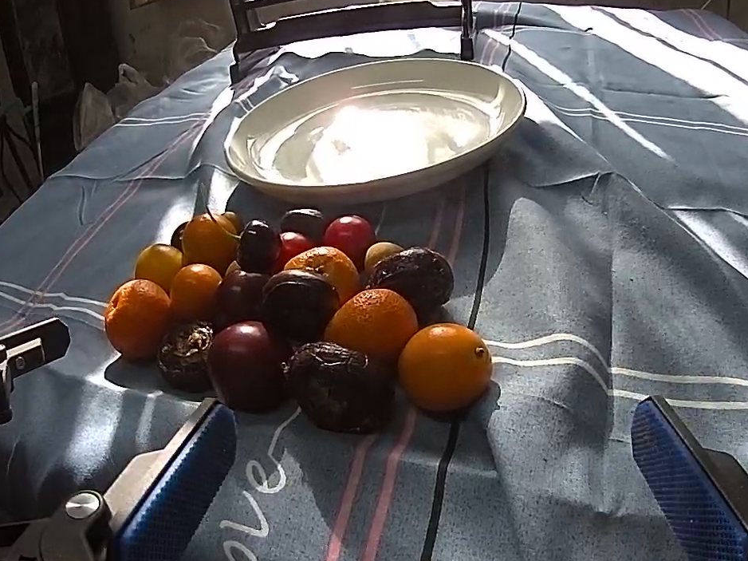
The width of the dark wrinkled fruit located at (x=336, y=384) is 45 mm.
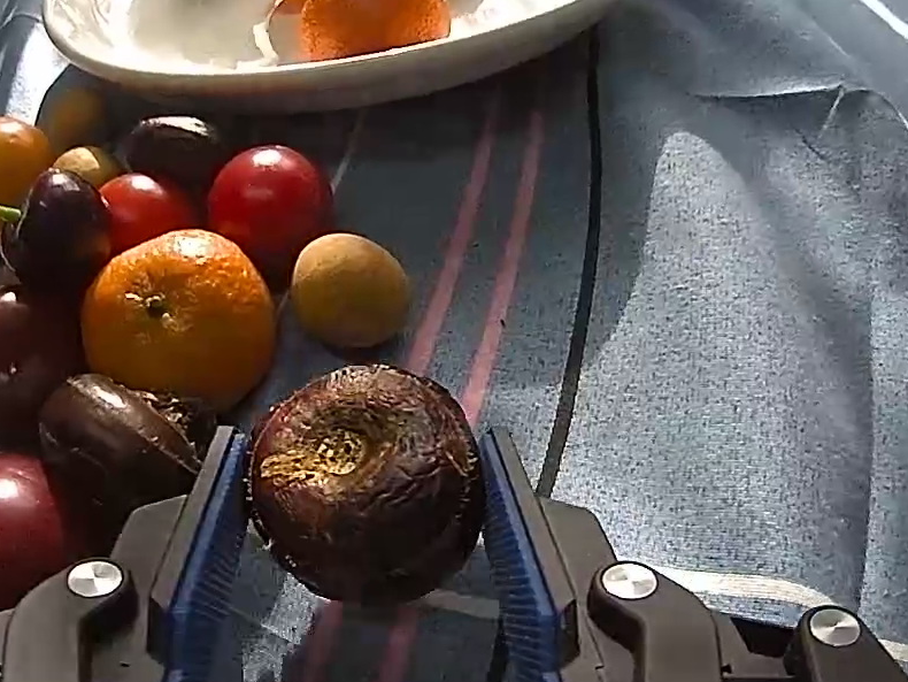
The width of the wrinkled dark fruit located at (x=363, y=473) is 38 mm.
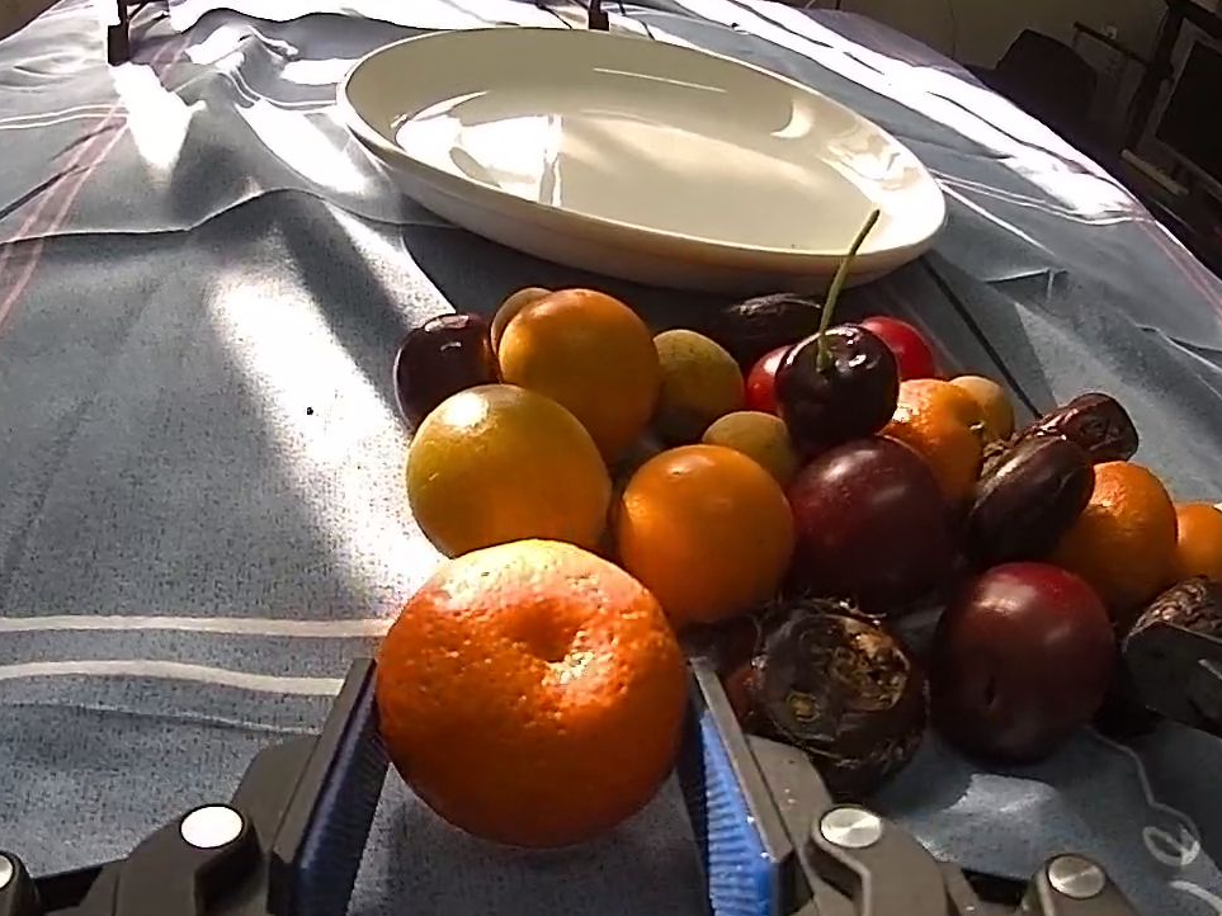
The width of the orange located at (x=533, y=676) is 42 mm.
